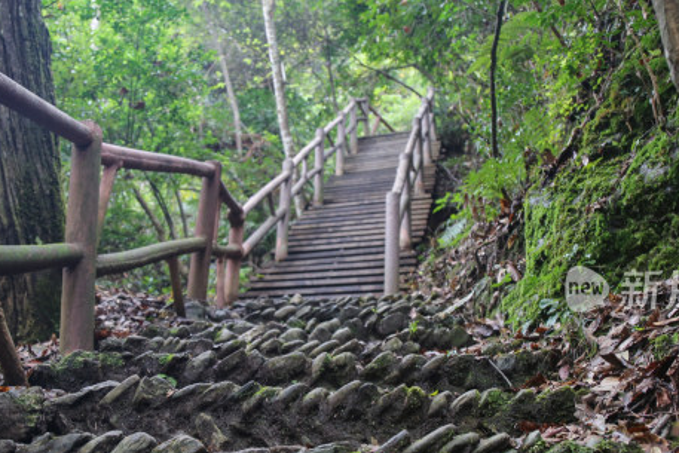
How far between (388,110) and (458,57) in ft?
45.9

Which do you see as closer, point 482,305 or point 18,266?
point 18,266

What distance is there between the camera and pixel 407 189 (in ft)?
27.2

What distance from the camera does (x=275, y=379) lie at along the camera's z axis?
2.70m

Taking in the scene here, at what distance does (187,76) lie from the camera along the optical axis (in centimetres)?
846

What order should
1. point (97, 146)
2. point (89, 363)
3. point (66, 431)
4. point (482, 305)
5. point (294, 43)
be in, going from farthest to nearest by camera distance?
point (294, 43) > point (482, 305) > point (97, 146) > point (89, 363) > point (66, 431)

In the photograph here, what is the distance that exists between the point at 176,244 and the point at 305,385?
78.9 inches

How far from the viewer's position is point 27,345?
10.4ft

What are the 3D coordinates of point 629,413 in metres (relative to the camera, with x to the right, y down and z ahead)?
(0.95, 0.62, 2.20)

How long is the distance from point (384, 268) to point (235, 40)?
10247 mm

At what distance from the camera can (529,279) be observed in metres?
3.69

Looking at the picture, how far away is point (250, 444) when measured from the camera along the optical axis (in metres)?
2.16

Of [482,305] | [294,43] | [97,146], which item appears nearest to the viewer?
[97,146]

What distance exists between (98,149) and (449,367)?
1942mm

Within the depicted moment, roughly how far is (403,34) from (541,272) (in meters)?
5.75

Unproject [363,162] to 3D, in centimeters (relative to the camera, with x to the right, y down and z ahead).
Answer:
(45, -125, 1345)

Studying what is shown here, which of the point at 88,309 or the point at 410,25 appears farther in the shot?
the point at 410,25

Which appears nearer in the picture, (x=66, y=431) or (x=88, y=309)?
(x=66, y=431)

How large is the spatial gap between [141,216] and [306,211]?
281 centimetres

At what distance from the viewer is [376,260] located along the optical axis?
24.5 ft

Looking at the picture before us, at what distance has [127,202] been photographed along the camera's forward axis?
8.88 meters

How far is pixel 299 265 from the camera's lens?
787cm

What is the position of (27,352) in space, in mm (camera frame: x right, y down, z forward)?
(-1486, 600, 3022)
